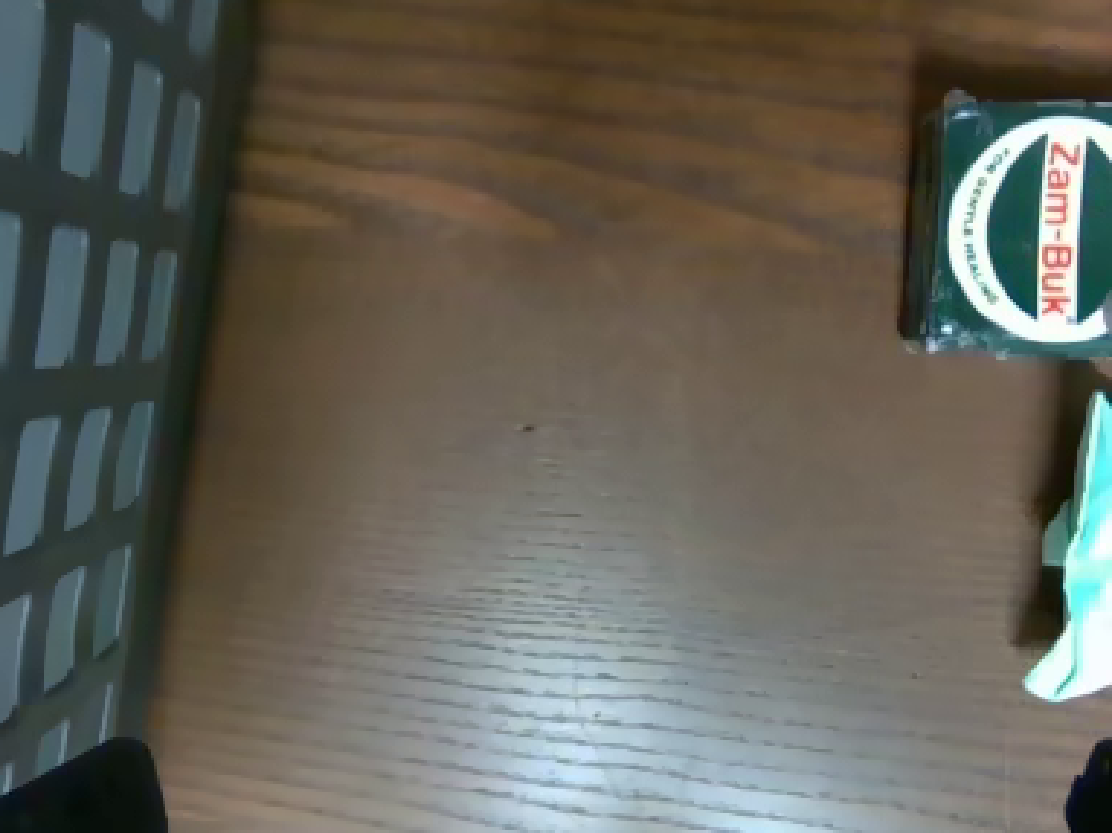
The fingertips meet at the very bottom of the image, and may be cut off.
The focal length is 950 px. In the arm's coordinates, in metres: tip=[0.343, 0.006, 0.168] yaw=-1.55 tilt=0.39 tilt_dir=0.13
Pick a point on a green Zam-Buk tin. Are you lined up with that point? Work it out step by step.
Green Zam-Buk tin: at (1049, 201)
Going straight down, the gripper lands at: (630, 537)
Gap right in the picture: about 0.103 m
Gap up in the picture: about 0.090 m
Picture right, in the arm's axes = (cos(yaw), sin(yaw)) = (cos(-1.55), sin(-1.55)) = (0.021, -1.000)
Picture up, in the arm's axes = (-sin(yaw), cos(yaw)) = (1.000, 0.021)
Move = gap right * picture right + gap up * picture up = 0.103 * (0.021, -1.000) + 0.090 * (1.000, 0.021) = (0.092, -0.101) m
New position = tip + move = (0.343, 0.006) + (0.092, -0.101) = (0.435, -0.095) m
Distance to move = sqrt(0.092^2 + (-0.101)^2) = 0.137 m
Lined up (within 0.02 m)? 0.137 >= 0.02, so no
